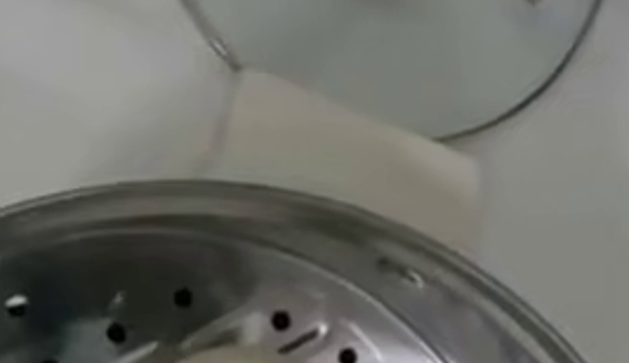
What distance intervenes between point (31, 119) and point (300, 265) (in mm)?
193

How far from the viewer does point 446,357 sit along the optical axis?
262 mm

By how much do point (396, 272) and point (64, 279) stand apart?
104mm

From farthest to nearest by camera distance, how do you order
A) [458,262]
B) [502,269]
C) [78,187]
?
[502,269] → [78,187] → [458,262]

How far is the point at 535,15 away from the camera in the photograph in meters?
0.493

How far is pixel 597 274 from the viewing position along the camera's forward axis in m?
0.489

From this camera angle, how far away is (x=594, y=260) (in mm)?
490

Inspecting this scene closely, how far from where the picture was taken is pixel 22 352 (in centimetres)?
23.0

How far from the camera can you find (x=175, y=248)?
0.250m

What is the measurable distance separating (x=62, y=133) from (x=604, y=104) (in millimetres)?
325

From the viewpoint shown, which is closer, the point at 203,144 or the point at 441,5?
the point at 203,144

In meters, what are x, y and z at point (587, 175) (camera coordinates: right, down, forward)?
(0.162, -0.001, 0.496)

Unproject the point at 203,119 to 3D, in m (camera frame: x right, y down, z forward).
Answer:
(-0.060, -0.033, 0.415)

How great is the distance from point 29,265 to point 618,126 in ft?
1.282

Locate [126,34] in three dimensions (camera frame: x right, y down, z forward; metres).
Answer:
(-0.099, -0.077, 0.406)

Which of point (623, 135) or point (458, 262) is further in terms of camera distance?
point (623, 135)

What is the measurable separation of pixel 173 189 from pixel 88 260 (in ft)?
0.216

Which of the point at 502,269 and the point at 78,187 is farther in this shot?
the point at 502,269

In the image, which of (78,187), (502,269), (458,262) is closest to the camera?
(458,262)

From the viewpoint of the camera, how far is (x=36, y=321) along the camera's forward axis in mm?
233

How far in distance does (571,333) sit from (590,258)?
0.047 metres

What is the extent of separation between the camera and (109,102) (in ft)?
1.306

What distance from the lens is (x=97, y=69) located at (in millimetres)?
398
